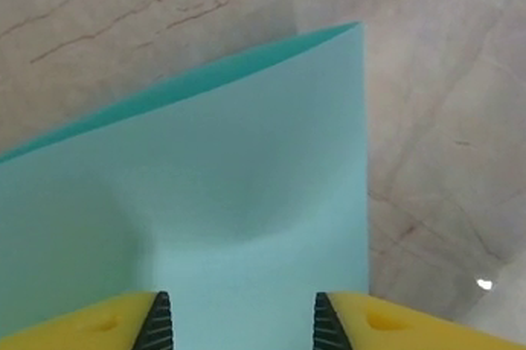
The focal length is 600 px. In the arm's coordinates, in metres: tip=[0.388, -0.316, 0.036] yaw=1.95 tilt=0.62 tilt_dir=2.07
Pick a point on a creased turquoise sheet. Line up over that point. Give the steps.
Creased turquoise sheet: at (212, 190)
Spot straight below the gripper: (194, 273)
Error right in the image ≈ 0.004 m
Error up in the image ≈ 0.016 m
Image right, in the arm's axes = (cos(yaw), sin(yaw)) = (cos(1.95), sin(1.95)) = (-0.370, 0.929)
Image up, in the arm's axes = (-sin(yaw), cos(yaw)) = (-0.929, -0.370)
Move = error right × image right + error up × image up = 0.004 × (-0.370, 0.929) + 0.016 × (-0.929, -0.370) = (-0.016, -0.002) m
Goal = tip + move = (0.388, -0.316) + (-0.016, -0.002) = (0.372, -0.318) m
Distance to move = √((-0.016)² + (-0.002)²) = 0.016 m
Lined up before moving (within 0.02 m)? 0.016 < 0.02, so yes
